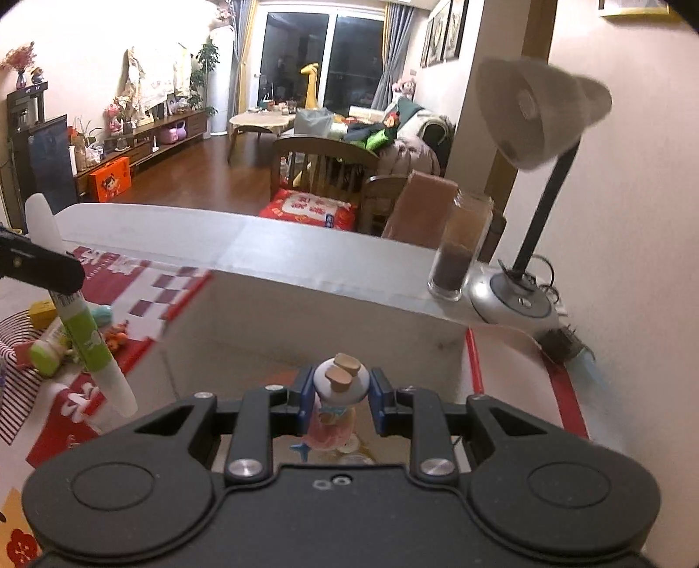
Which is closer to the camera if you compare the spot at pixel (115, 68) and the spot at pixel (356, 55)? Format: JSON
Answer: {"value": "spot at pixel (115, 68)"}
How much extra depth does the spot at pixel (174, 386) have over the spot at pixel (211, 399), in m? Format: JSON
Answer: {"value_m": 0.19}
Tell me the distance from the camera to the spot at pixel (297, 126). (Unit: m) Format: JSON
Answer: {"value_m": 2.28}
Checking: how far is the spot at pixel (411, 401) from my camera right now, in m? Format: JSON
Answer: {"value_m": 0.10}
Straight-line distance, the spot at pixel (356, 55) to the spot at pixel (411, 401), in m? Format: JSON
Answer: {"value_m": 4.93}
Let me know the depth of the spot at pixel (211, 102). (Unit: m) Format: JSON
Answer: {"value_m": 3.75}
